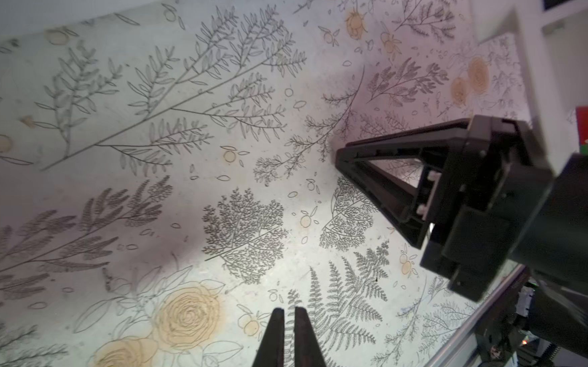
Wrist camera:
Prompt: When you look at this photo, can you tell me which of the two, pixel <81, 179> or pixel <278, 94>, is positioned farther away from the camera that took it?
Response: pixel <278, 94>

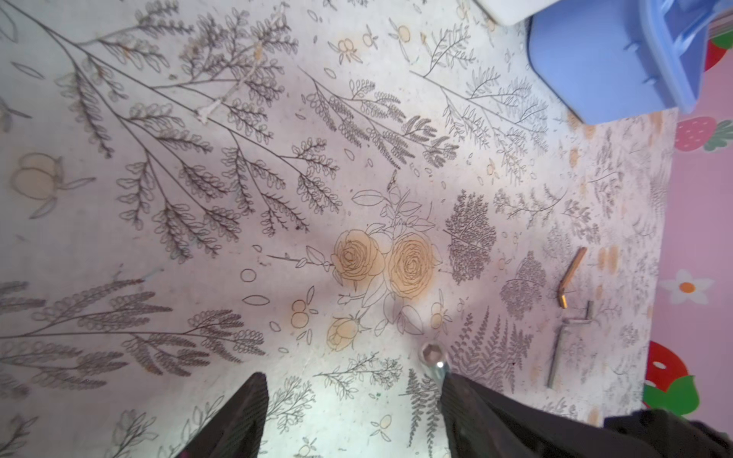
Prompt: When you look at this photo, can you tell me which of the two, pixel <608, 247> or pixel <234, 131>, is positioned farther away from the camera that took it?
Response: pixel <608, 247>

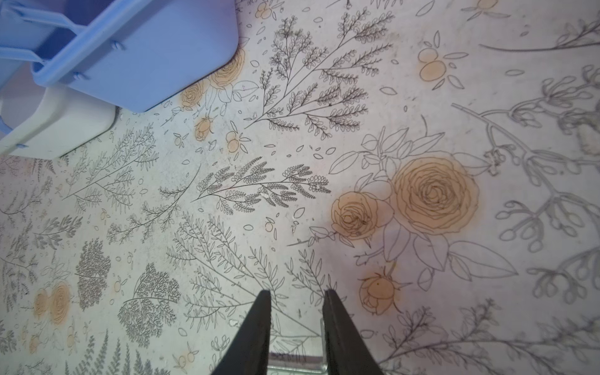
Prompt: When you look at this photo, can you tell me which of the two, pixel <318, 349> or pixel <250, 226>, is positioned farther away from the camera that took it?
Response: pixel <250, 226>

